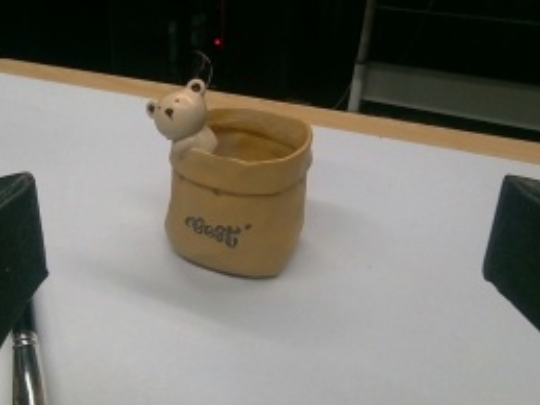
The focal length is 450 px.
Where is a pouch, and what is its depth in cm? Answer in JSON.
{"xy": [238, 203], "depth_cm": 23.1}
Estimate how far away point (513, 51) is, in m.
1.41
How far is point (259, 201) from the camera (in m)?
0.23
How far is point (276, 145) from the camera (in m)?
0.28
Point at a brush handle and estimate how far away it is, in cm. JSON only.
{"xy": [28, 370], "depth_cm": 19.7}
